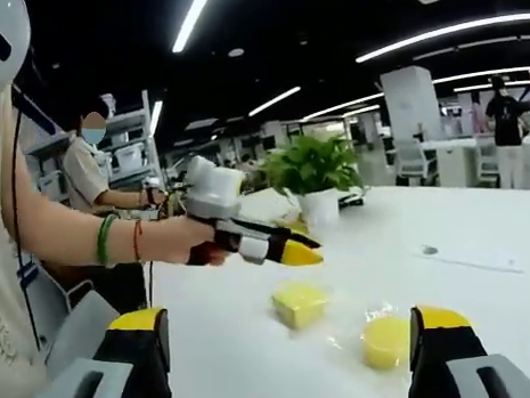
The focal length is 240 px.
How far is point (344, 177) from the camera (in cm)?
80.6
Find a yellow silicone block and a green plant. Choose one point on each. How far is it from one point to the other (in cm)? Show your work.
Yellow silicone block: pixel (386, 332), depth ≈ 27.2 cm
Green plant: pixel (314, 164), depth ≈ 79.8 cm
Difference across the image ≈ 31.1 cm
Depth difference = 79.8 - 27.2 = 52.6 cm
Total distance = √(difference across the image² + depth difference²) = √(31.1² + 52.6²) = 61.1 cm
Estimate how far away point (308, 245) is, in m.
0.317
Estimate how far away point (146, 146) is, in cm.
215.4
